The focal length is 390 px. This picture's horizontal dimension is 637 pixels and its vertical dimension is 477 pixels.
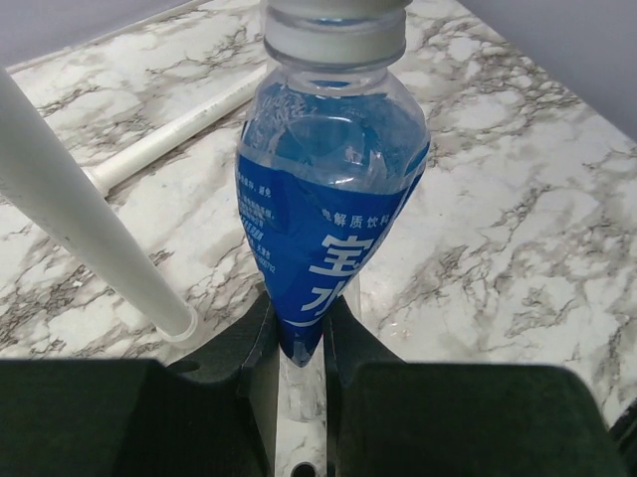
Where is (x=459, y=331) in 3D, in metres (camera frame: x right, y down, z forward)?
(0.134, 0.086, 0.380)

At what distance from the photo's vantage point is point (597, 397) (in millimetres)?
362

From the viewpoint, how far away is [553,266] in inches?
16.43

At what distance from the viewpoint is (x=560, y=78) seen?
0.571 m

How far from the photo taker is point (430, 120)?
0.492 meters

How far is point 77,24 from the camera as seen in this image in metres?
0.504

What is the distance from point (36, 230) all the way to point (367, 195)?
16.75 inches

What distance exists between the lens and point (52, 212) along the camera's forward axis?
0.445ft

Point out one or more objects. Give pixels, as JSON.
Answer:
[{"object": "small clear bottle", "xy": [328, 199]}]

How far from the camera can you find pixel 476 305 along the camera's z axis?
39.3 centimetres

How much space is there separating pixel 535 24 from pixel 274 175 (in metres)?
0.645

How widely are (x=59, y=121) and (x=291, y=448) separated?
19.63 inches

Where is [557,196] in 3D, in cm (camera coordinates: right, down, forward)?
(27.9, -5.6, 45.7)

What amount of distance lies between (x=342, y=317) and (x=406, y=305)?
0.295 metres

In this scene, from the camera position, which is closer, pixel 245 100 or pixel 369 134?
pixel 369 134

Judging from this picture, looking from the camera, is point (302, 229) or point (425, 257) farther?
point (425, 257)

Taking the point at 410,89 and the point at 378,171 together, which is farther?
the point at 410,89

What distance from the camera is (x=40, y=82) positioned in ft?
1.559
